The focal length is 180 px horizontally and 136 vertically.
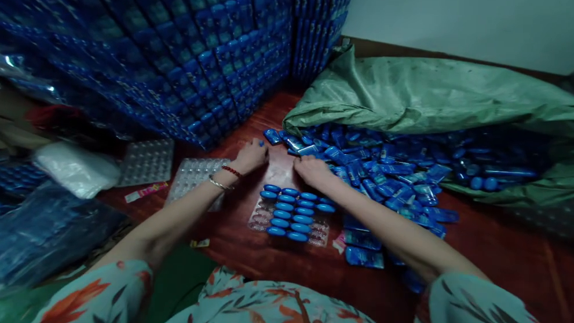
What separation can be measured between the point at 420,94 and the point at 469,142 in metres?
0.190

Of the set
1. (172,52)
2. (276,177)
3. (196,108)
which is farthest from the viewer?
(276,177)

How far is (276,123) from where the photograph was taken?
1.898 feet

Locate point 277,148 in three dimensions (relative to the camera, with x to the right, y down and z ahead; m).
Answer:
(-0.029, -0.052, 0.538)

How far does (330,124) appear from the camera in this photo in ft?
1.698

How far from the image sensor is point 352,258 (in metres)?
0.381

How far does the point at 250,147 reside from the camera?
1.467ft

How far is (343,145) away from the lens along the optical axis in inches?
19.45

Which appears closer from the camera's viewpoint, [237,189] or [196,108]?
[196,108]

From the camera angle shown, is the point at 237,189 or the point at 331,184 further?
the point at 237,189

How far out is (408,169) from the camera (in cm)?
45.9

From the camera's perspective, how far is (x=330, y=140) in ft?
1.627

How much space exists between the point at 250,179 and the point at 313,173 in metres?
0.176

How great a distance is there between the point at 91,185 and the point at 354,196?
0.578 m

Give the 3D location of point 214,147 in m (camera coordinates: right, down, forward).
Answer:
(-0.210, -0.054, 0.513)

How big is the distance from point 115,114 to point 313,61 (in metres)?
0.626

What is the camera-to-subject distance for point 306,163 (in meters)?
0.424

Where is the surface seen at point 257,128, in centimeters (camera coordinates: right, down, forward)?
(-9.3, -13.8, 56.2)

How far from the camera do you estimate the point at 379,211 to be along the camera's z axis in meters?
0.317

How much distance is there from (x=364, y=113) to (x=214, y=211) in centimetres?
44.2

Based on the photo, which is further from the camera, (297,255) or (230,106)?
(230,106)

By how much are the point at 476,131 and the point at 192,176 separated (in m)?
0.735

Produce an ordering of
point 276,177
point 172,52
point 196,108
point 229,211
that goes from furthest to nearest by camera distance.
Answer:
point 276,177
point 229,211
point 196,108
point 172,52
